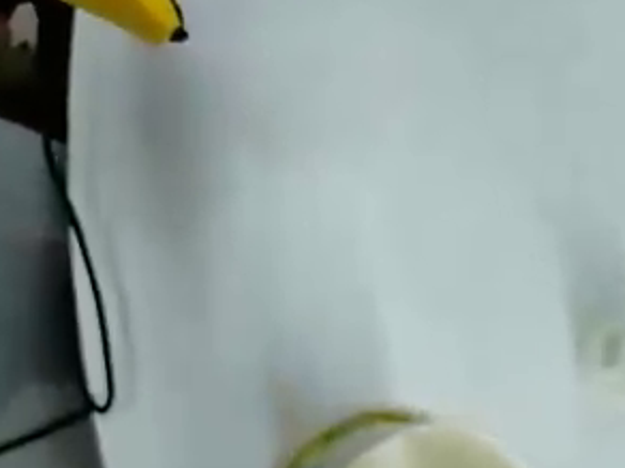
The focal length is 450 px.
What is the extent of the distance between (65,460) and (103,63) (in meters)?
0.271

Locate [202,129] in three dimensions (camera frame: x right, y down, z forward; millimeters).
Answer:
(-66, -67, 272)

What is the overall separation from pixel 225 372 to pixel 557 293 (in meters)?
0.203

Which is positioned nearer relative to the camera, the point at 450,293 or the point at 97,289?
the point at 97,289

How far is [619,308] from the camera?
0.823 feet

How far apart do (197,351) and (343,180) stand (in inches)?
4.99

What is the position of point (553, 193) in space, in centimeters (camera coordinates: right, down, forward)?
(15.8, -3.4, 27.2)

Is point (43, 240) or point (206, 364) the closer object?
point (206, 364)

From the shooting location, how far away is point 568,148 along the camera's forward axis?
0.935ft

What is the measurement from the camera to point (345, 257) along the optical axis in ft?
0.819

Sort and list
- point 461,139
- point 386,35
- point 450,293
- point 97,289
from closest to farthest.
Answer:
point 97,289
point 450,293
point 461,139
point 386,35

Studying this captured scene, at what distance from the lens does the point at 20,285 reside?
0.229m

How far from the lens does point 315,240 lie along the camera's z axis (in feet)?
0.826

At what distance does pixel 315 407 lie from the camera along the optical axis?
0.732 ft

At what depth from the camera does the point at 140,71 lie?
286 millimetres

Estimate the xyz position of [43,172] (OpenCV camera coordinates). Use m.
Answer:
(-0.175, -0.050, 0.264)

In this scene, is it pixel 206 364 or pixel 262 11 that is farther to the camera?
pixel 262 11

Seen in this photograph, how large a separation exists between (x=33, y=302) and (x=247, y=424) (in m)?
0.149

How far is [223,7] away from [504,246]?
0.256m

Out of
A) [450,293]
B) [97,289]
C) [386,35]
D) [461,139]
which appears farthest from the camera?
[386,35]

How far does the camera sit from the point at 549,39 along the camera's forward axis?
0.320m

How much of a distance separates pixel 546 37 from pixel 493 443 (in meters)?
0.317

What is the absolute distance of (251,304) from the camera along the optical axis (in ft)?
0.783
